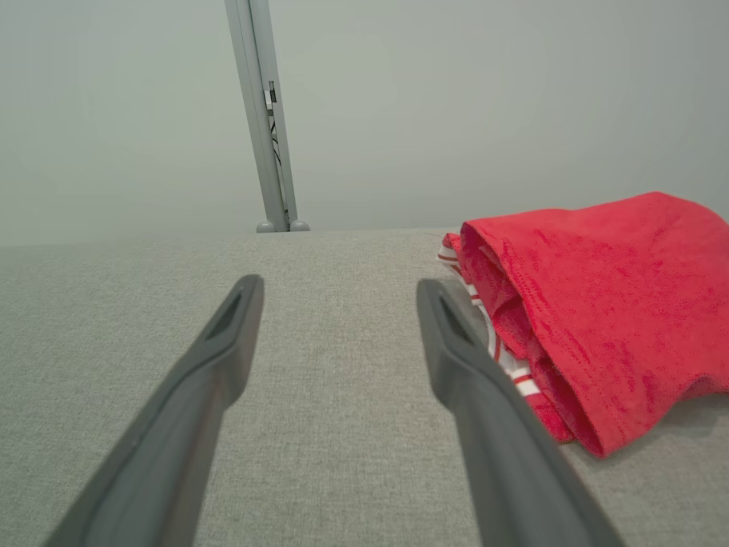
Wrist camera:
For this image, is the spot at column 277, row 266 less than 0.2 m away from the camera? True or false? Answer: false
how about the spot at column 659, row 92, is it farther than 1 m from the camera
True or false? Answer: false
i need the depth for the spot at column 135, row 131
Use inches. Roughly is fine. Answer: 27 in
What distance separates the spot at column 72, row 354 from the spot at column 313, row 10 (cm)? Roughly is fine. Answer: 57 cm
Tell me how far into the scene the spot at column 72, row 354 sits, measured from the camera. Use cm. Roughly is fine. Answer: 29 cm
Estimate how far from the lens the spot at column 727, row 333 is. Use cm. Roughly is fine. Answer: 22 cm
